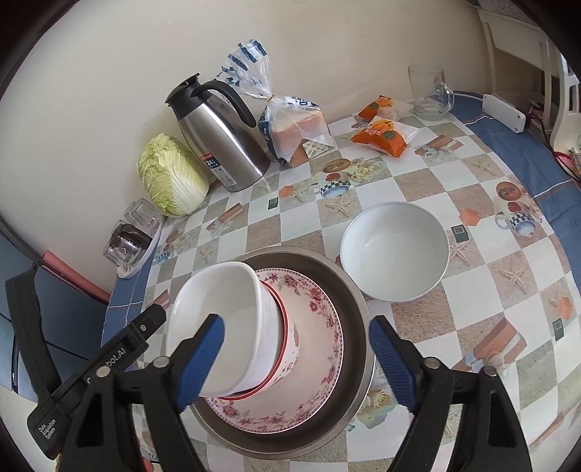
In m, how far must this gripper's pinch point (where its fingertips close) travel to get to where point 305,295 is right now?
0.11

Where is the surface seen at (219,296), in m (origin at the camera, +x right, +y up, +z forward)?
(-0.070, -0.037, 0.197)

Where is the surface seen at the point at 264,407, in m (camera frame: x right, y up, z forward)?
(-0.031, -0.158, 0.192)

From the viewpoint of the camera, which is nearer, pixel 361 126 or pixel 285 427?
pixel 285 427

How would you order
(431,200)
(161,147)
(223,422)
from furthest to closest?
(161,147) → (431,200) → (223,422)

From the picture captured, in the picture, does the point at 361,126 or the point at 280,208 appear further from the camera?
the point at 361,126

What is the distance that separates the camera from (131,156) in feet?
1.61

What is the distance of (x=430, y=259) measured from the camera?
0.20 m

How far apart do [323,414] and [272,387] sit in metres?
0.08

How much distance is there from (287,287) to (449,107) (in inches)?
17.82

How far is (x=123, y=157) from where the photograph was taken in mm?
486

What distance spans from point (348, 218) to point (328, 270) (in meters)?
0.12

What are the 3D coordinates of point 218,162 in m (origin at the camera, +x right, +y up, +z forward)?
(-0.156, 0.195, 0.413)

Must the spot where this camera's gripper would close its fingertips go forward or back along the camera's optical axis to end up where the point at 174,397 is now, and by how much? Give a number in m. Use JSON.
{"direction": "back", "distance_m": 0.073}

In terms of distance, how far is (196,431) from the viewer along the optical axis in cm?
23.5

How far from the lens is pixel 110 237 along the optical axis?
2.476 ft

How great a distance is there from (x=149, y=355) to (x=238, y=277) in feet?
1.16

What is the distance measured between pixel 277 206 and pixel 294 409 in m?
0.32

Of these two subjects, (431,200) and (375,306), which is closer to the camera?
(375,306)

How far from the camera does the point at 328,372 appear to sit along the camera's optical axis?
0.604ft

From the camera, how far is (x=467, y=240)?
218 mm

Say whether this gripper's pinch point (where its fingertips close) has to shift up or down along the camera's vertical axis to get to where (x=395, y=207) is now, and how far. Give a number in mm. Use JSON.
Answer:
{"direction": "up", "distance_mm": 92}

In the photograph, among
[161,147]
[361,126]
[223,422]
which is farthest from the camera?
[361,126]

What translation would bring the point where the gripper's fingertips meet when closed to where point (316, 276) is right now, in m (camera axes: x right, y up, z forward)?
(0.021, 0.016, 0.096)

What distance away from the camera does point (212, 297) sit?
19.8cm

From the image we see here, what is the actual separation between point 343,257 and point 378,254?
50 millimetres

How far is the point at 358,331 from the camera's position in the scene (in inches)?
7.00
